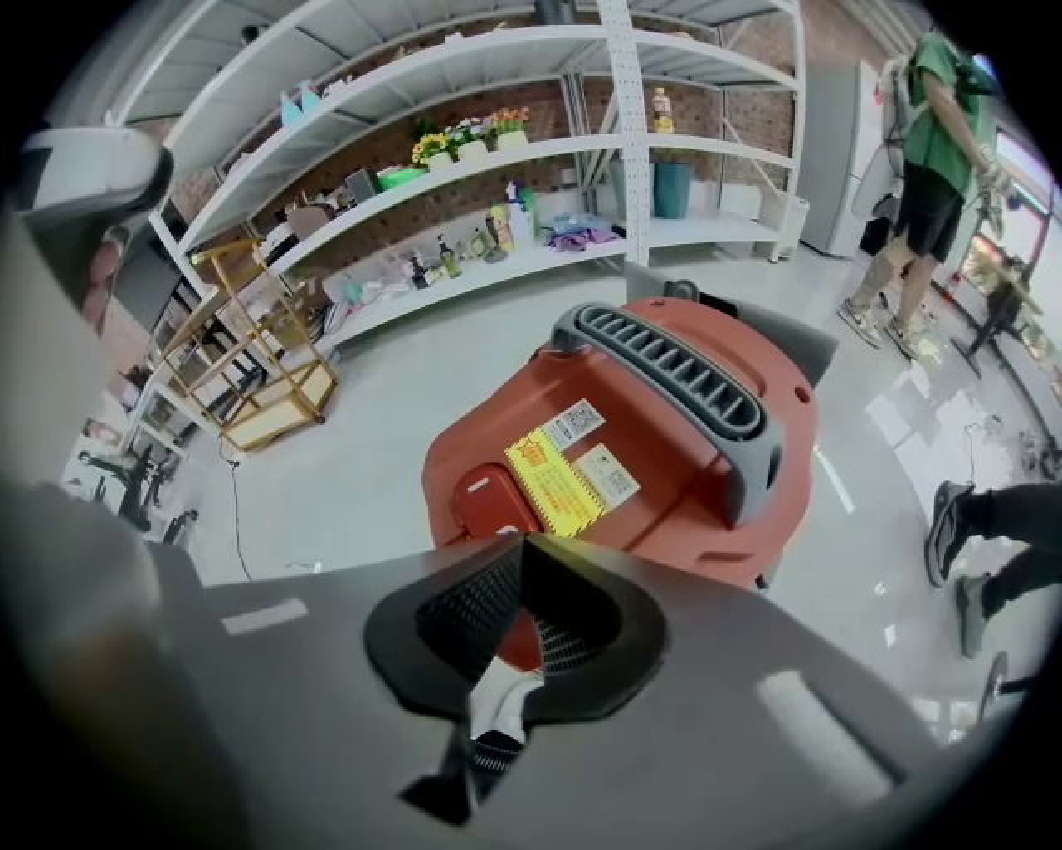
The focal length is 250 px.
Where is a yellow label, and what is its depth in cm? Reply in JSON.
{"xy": [561, 497], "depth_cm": 12.1}
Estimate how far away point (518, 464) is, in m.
0.137
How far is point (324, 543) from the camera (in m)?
0.571
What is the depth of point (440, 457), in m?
0.156
